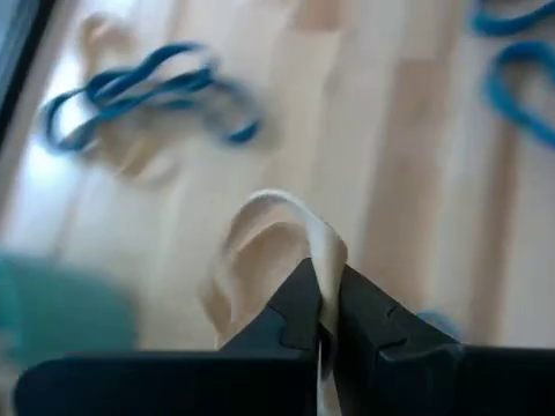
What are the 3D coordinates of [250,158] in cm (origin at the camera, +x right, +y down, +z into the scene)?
(-2.0, -3.6, 27.5)

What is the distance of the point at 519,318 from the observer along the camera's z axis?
208 millimetres

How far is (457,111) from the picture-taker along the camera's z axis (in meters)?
0.245

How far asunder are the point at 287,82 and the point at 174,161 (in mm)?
105

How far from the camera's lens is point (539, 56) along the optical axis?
236 millimetres

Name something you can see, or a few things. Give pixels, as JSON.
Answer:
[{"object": "tan rubber band", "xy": [263, 250]}]

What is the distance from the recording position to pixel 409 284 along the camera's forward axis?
228mm

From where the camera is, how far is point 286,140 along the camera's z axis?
271 mm

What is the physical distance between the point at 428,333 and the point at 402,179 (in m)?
0.194

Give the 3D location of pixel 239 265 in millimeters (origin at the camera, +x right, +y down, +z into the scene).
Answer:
(-25, 39, 256)

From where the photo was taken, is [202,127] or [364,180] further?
[202,127]

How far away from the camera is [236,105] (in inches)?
11.30

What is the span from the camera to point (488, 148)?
0.769 feet

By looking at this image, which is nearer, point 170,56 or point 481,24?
point 481,24

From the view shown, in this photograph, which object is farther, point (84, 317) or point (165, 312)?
point (165, 312)

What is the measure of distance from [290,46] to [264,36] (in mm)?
25

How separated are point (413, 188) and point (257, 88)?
13.8cm

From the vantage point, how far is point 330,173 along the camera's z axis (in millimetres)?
257
